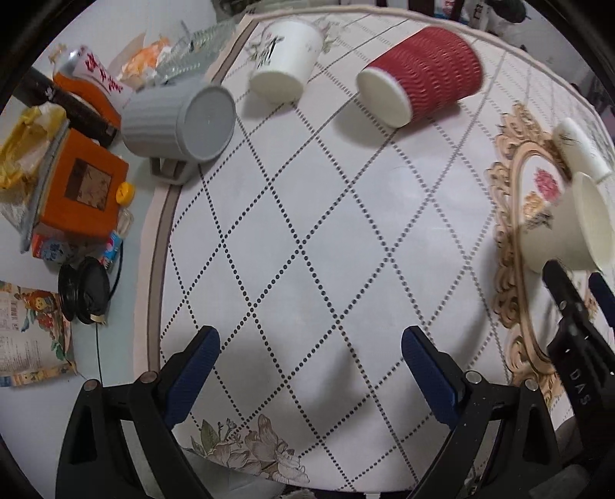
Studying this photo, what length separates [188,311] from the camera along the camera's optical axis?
18.9cm

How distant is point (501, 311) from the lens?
0.481ft

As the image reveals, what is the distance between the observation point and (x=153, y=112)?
0.464ft

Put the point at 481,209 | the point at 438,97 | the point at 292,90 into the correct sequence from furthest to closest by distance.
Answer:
the point at 292,90 > the point at 481,209 > the point at 438,97

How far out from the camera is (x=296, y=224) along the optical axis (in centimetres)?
18.4

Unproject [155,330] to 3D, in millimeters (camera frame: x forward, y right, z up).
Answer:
(192, -154, -71)

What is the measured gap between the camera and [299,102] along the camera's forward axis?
0.20 meters

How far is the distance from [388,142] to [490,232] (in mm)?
121

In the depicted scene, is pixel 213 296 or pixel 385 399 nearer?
pixel 385 399

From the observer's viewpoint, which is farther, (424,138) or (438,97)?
(424,138)

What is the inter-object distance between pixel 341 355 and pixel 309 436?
80 millimetres

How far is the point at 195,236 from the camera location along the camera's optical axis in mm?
198

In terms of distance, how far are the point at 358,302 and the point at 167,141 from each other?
0.676 ft

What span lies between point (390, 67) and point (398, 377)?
0.786 ft

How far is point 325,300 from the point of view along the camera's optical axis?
17.2 cm

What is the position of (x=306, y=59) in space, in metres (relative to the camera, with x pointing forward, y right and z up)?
(0.168, -0.003, 0.195)

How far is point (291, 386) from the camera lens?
166 millimetres

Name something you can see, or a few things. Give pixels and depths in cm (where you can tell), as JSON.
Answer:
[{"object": "black cable coil", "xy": [82, 296]}, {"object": "grey mug", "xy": [178, 122], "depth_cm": 14.2}, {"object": "red ribbed cup", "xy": [420, 90], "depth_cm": 13.4}, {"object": "orange box", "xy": [82, 187]}]
